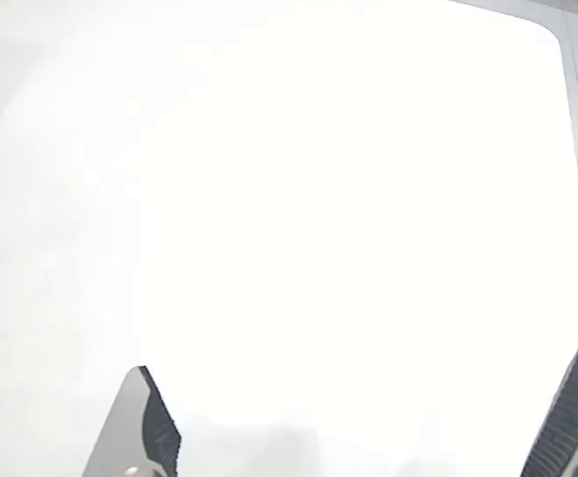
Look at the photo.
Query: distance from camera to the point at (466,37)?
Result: 35.7 cm.
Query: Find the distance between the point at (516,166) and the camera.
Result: 27.6 cm.
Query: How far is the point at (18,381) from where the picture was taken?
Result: 20.2 cm.
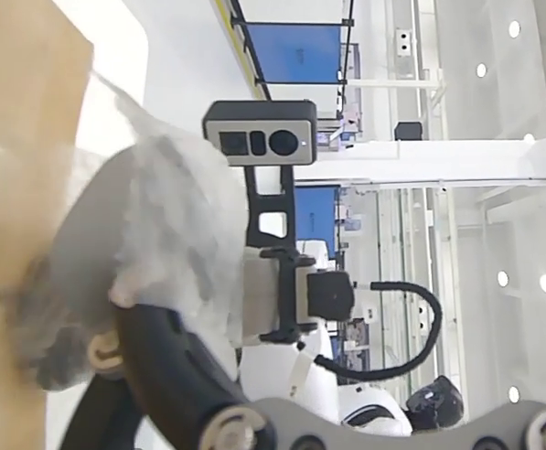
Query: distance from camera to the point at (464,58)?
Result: 601.2 cm.
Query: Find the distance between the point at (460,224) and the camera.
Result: 643.8 cm.
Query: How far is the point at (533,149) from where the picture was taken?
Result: 460.3 cm.
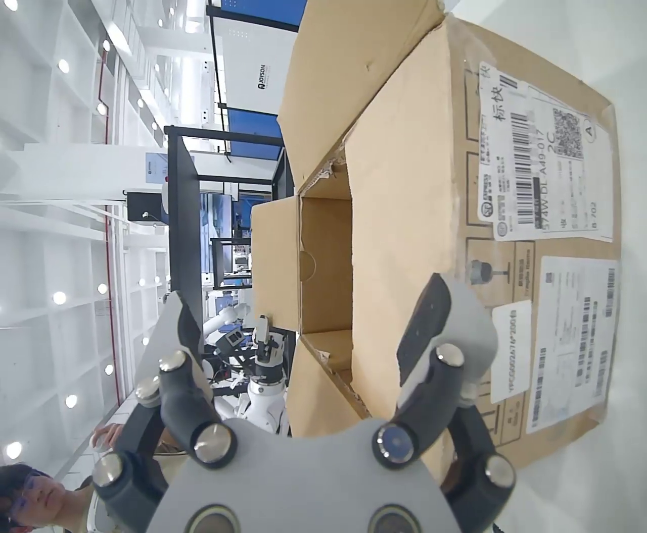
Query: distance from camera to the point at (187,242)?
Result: 75.9 cm.
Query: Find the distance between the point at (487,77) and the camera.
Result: 10.6 cm.
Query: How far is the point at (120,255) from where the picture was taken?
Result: 457.9 cm.
